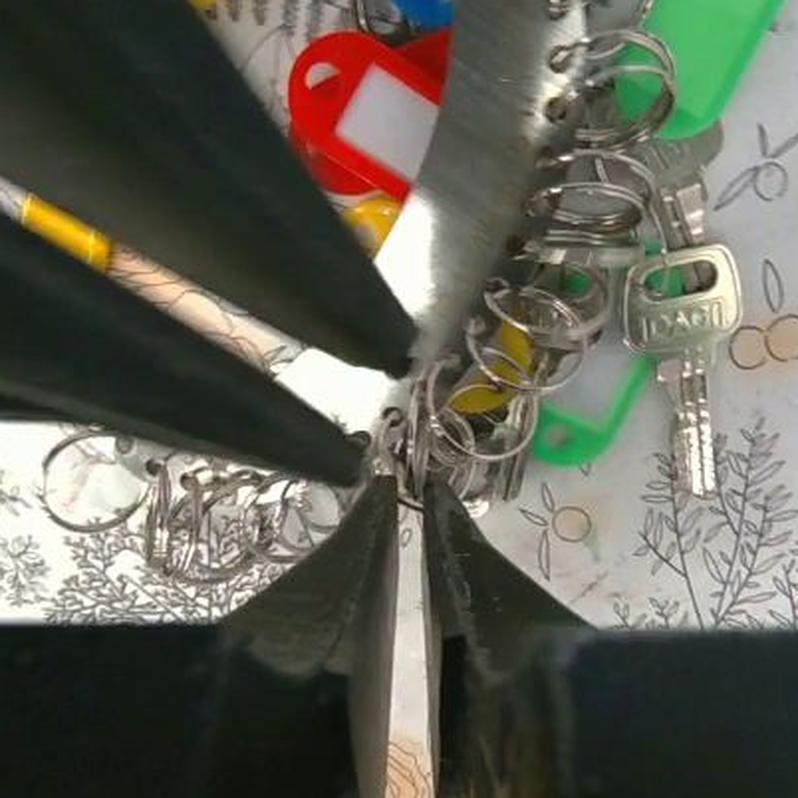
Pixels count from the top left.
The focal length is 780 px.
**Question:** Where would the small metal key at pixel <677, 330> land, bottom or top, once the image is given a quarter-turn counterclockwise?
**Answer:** Top

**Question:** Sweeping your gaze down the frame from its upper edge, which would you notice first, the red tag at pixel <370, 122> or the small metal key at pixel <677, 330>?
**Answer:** The red tag

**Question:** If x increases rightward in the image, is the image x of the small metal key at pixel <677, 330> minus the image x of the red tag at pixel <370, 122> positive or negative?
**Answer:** Positive

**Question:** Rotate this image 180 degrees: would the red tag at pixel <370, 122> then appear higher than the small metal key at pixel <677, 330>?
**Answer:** No

